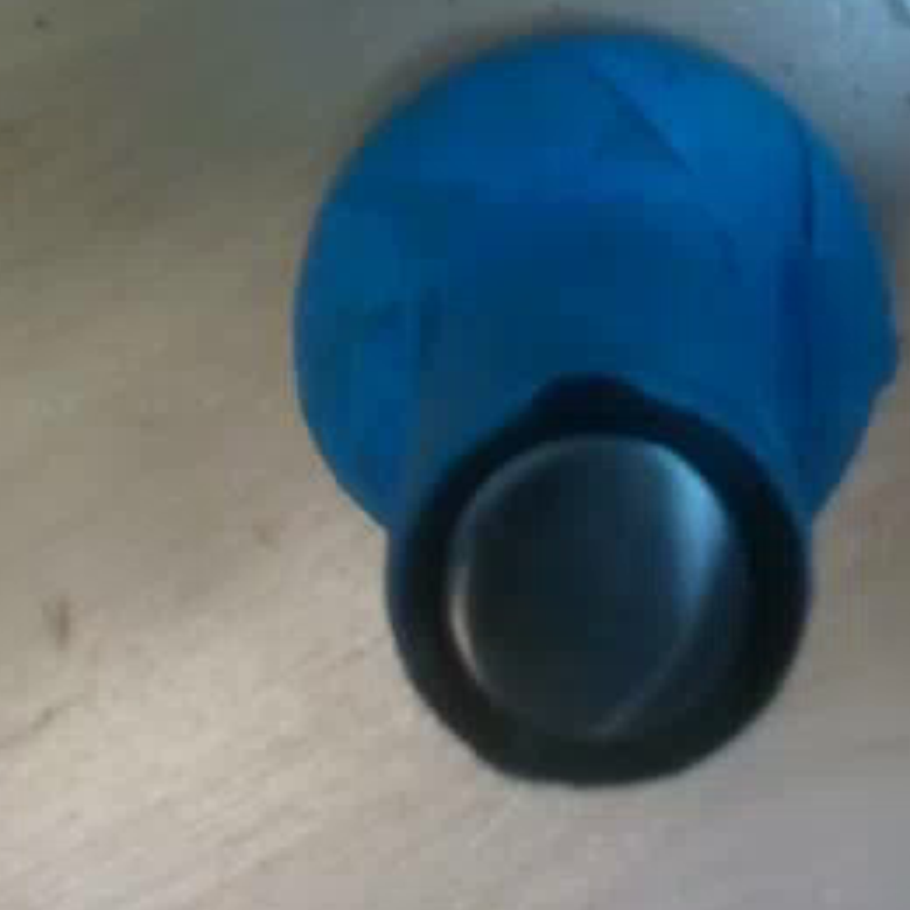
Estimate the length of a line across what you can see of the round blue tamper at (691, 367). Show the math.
Actual size: about 4.8 cm
Endpoints: (358, 501), (888, 289)
Size in pixels = sqrt((888 - 358)^2 + (501 - 289)^2) = 571 px
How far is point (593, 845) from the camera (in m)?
0.196
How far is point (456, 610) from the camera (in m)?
0.120
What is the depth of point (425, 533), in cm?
12.0
